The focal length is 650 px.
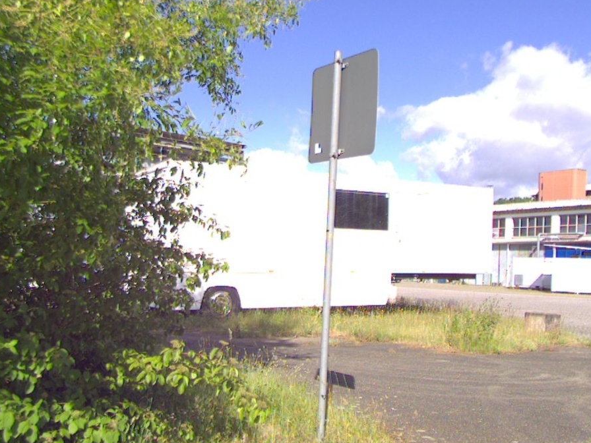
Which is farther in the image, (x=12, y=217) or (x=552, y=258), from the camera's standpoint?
(x=552, y=258)

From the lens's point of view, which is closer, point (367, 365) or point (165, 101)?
point (165, 101)

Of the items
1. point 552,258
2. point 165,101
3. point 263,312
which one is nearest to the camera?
point 165,101

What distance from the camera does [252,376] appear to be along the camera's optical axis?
641cm

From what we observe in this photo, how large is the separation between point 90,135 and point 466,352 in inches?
355

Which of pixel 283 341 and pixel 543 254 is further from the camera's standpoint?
pixel 543 254

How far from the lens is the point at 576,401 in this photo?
7362 millimetres

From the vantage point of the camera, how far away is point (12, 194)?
2.87 meters

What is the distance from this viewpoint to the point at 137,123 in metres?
3.26

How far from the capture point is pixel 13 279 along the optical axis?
14.4 feet

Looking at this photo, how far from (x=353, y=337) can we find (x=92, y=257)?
30.6 ft

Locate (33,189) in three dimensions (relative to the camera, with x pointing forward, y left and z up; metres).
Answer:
(2.96, 1.23, 0.14)

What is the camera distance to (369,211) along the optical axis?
764 inches

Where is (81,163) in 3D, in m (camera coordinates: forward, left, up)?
(3.41, 1.15, 0.30)

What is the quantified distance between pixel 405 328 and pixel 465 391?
5.98 m

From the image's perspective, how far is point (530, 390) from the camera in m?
7.84

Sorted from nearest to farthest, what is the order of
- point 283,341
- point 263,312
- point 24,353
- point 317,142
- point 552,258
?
point 24,353
point 317,142
point 283,341
point 263,312
point 552,258

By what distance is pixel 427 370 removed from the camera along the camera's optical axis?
29.9ft

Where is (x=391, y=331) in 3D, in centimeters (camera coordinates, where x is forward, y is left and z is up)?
(1331, -192, -217)

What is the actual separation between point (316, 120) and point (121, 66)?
8.82 feet

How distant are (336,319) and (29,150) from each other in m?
12.3

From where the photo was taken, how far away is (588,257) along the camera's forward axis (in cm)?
5173

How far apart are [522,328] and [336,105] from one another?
10.9m
